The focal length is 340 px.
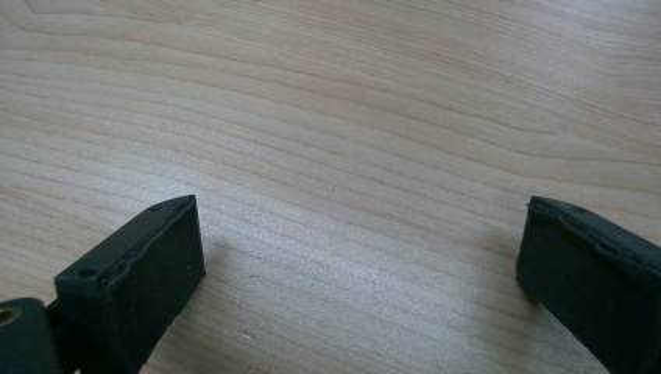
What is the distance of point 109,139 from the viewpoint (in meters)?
0.124

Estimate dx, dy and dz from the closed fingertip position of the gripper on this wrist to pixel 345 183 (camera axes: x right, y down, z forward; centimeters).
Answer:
(-0.3, -1.0, 0.5)

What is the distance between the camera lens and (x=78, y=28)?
0.147 metres

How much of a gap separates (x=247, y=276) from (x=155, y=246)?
0.129 feet

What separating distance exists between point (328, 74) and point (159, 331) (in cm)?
10.7

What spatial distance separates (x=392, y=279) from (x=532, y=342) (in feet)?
0.140

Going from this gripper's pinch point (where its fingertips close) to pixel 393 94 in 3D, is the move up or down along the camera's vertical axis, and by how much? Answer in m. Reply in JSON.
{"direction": "up", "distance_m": 0.045}

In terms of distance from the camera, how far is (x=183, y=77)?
5.35 inches

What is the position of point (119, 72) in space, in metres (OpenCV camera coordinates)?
(-0.086, -0.047, 0.137)

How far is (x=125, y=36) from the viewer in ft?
0.477

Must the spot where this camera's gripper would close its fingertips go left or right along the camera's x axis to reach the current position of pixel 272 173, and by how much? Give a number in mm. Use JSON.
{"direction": "left", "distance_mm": 29}

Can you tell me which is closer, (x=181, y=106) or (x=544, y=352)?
(x=544, y=352)

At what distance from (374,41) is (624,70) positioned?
0.103 metres

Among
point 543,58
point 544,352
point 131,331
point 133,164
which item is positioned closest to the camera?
point 131,331

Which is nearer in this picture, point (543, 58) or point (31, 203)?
point (31, 203)

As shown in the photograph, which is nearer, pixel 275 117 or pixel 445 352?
pixel 445 352

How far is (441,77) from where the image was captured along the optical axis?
0.447 feet

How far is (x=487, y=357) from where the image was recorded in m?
0.094

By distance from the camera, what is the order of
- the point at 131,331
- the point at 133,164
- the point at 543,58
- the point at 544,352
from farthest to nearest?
the point at 543,58, the point at 133,164, the point at 544,352, the point at 131,331

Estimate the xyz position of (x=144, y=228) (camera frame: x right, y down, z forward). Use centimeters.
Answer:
(-3.9, 0.9, 7.1)

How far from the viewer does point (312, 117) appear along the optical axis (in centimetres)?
12.8

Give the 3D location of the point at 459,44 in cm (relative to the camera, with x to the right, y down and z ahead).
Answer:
(5.5, -6.1, 14.3)

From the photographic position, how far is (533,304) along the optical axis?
0.100m

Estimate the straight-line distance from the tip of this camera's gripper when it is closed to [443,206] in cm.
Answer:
2.9

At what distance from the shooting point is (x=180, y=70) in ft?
0.450

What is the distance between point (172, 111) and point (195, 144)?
0.019 meters

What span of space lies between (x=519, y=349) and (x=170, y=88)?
15.0 centimetres
